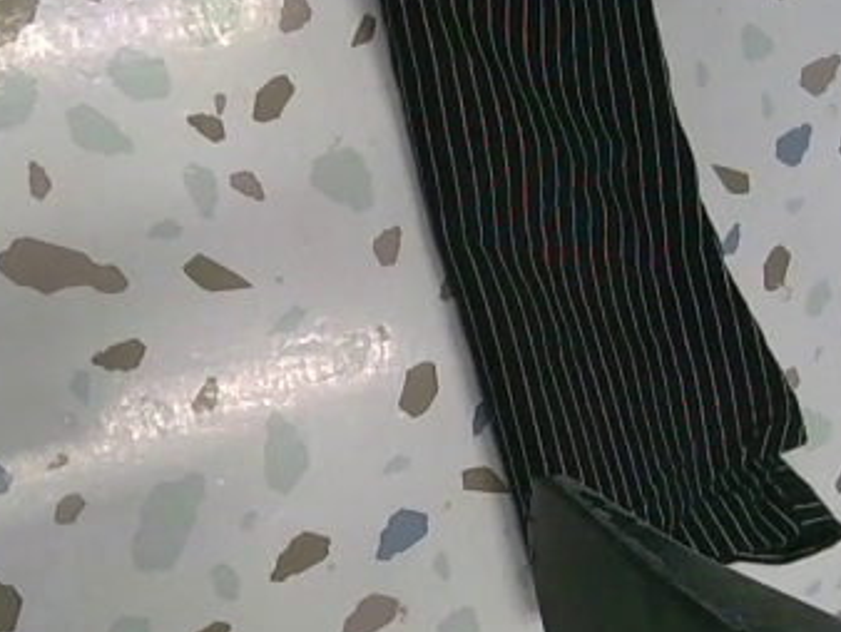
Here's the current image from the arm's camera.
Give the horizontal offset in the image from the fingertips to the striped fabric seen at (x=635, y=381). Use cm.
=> 11.0 centimeters right
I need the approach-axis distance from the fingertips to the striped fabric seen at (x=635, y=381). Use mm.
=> 103 millimeters
